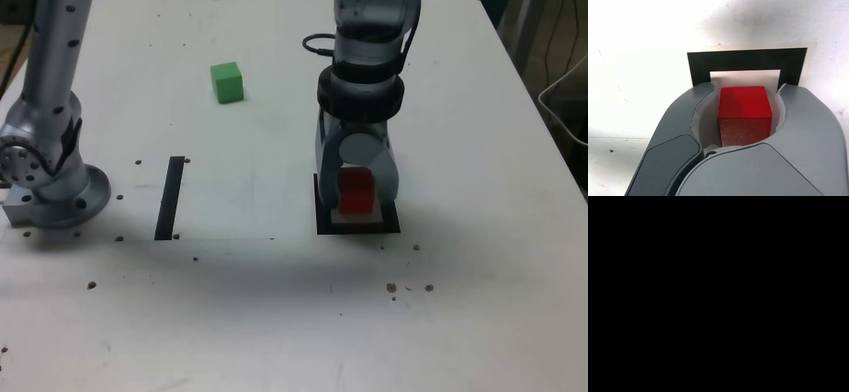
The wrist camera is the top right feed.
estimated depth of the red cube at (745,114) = 123 mm
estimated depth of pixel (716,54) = 134 mm
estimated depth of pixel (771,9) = 112 mm
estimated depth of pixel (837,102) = 152 mm
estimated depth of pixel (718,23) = 120 mm
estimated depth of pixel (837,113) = 159 mm
